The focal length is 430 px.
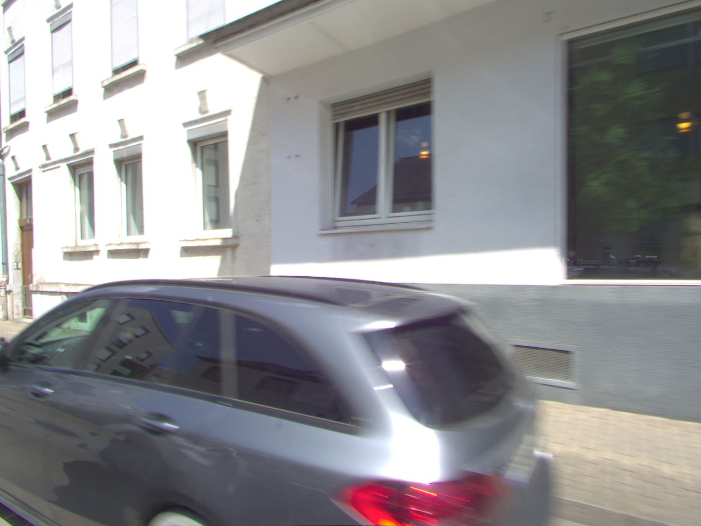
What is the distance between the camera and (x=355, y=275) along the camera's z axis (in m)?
5.55

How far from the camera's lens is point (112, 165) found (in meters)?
8.81

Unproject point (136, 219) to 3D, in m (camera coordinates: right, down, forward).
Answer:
(-4.61, -0.90, 9.19)

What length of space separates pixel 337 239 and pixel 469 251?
1772 mm

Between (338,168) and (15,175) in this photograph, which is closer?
(338,168)

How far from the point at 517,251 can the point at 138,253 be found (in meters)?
6.98

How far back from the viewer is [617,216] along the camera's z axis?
4236 mm

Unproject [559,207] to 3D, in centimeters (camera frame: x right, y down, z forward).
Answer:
(205, -52, 428)

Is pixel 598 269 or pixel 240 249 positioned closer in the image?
pixel 598 269

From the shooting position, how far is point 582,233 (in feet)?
15.7

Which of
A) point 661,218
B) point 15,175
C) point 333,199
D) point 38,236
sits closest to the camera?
point 661,218

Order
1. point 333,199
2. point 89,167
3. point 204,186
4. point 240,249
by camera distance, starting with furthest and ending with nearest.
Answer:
point 89,167 → point 204,186 → point 240,249 → point 333,199

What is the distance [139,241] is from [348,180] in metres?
4.52

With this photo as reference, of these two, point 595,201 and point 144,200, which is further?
point 144,200

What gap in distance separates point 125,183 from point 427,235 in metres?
6.84

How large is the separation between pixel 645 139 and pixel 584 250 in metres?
1.13

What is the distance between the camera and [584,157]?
436 cm

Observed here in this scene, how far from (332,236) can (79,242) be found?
7382mm

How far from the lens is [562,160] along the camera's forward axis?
14.2 feet

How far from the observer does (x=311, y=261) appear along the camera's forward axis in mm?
5952

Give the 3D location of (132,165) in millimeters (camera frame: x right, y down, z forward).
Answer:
(-4663, -1995, 9145)

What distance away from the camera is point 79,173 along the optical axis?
32.7 ft

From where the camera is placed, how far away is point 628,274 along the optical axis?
13.3ft
